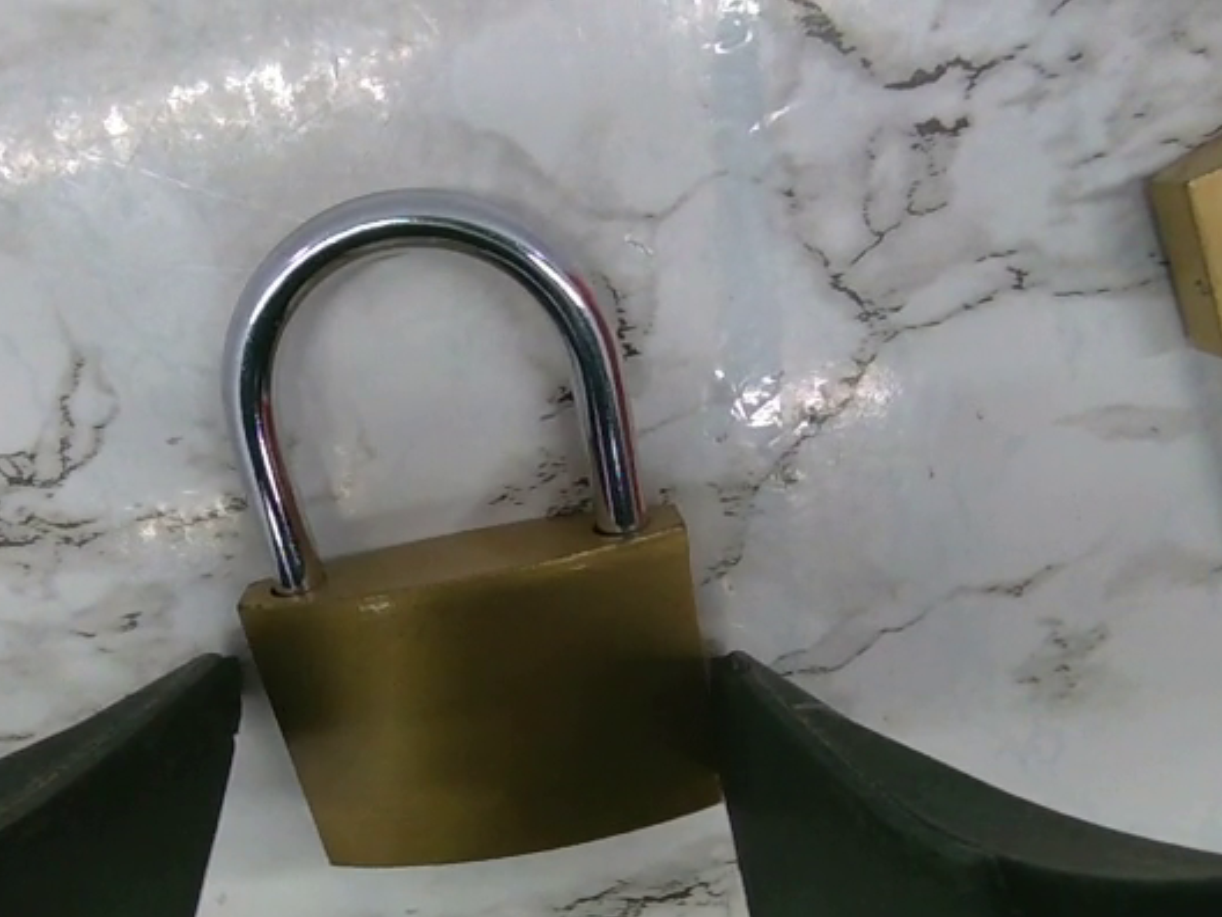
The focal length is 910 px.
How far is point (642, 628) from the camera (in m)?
0.136
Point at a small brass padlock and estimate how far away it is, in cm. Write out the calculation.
Position in the image: (487, 691)
Opposite edges: (408, 194), (502, 854)
Size in the image = sqrt((502 - 408)^2 + (854 - 194)^2) = 667 px
True size ≈ 10.1 cm
Depth = focal length * true size / size in the image = 910 * 10.1 / 667 = 13.8 cm
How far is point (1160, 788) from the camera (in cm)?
16.4
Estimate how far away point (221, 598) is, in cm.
14.7
